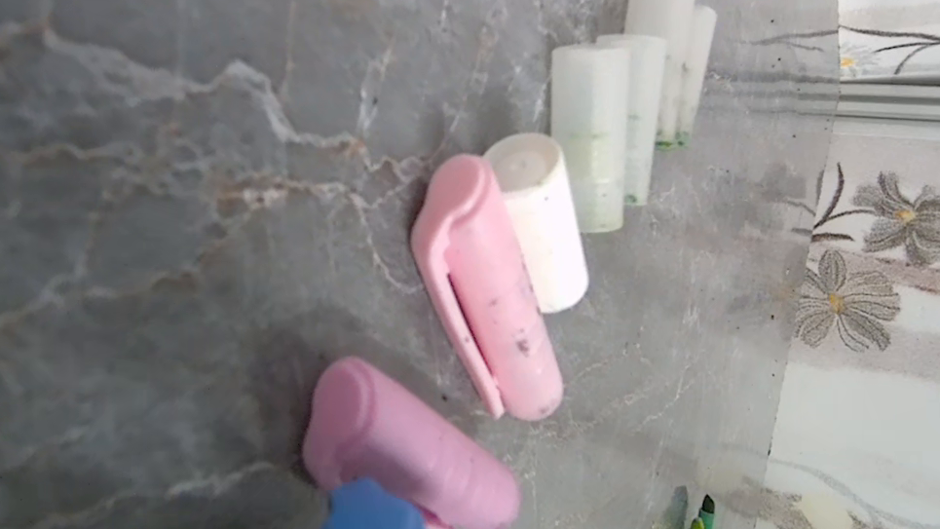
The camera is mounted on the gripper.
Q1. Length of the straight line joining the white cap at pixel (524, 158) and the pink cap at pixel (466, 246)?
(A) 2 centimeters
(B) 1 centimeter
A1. A

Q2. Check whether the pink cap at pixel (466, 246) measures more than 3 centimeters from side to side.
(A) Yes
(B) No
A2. B

